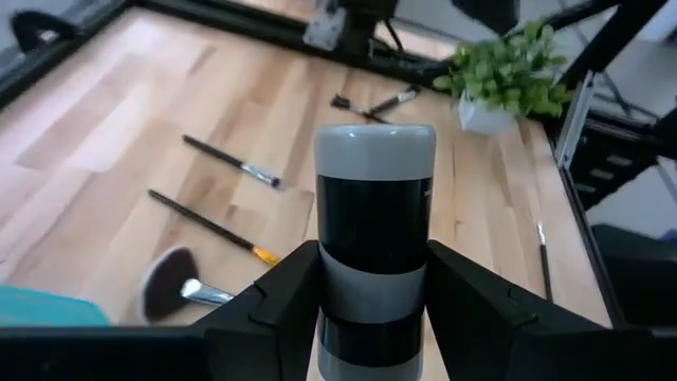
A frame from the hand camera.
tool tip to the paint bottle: 2.5 cm.
